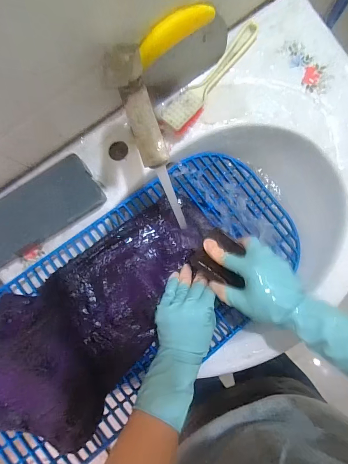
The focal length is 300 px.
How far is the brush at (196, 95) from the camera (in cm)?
42.8
